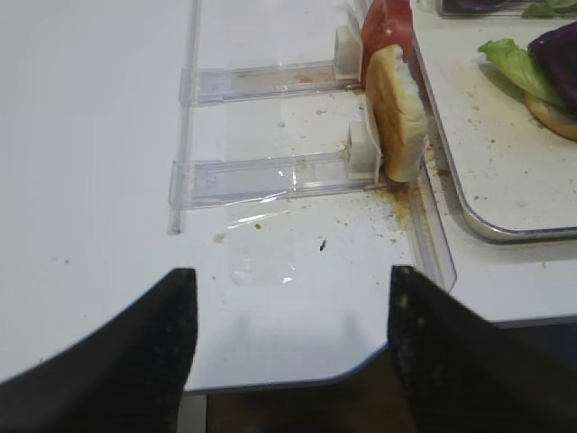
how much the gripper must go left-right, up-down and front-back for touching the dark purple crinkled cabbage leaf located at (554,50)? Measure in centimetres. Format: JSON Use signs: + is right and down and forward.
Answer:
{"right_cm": 19.5, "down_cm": -5.1, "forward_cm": 23.8}
